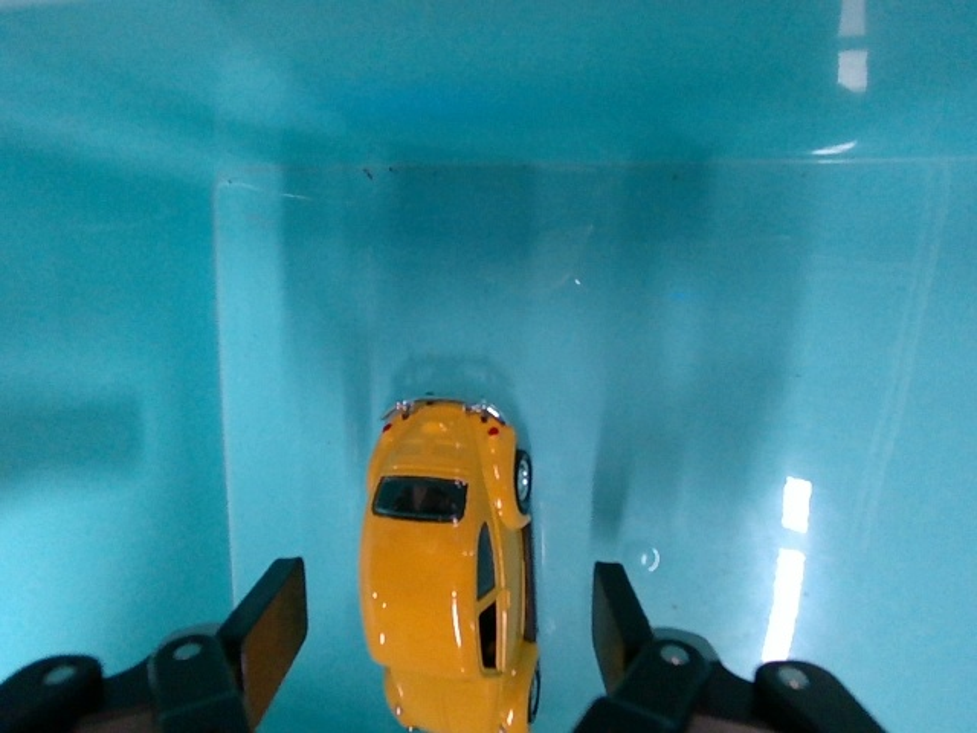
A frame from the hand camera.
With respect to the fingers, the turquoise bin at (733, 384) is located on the right.
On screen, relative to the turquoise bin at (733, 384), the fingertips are lower.
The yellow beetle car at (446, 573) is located 0.016m from the end effector's fingertips.
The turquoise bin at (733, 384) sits 0.154m from the camera.
